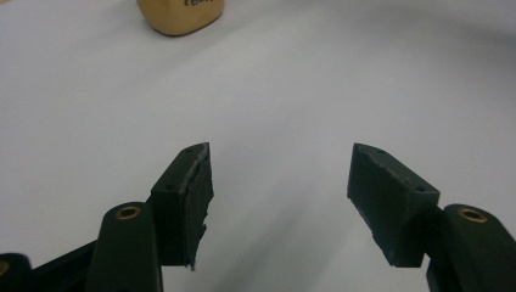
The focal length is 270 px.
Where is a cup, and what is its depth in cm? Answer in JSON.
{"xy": [181, 16], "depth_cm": 24.4}
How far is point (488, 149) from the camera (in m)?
0.201
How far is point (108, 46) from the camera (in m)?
0.252
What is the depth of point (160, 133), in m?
0.200
